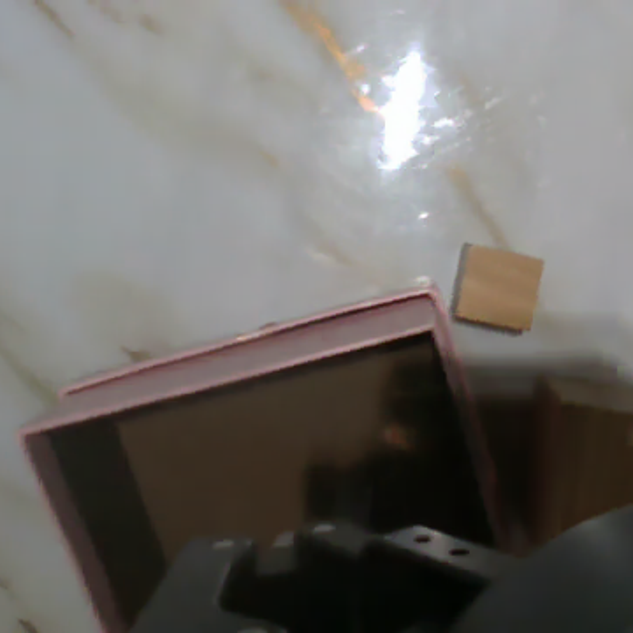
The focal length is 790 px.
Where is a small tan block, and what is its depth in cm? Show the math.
Pixel: (500, 278)
Edge pixels: (460, 280), (537, 296)
Size in pixels = √((537 - 460)² + (296 - 280)²) = 79 px
Physical size ≈ 3.1 cm
Depth = focal length × physical size / size in pixels = 790 × 3.1 / 79 = 31.0 cm
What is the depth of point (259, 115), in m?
0.328
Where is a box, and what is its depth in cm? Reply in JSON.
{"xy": [254, 436], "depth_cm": 33.7}
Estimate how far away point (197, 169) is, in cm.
33.0
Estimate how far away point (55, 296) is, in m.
0.336
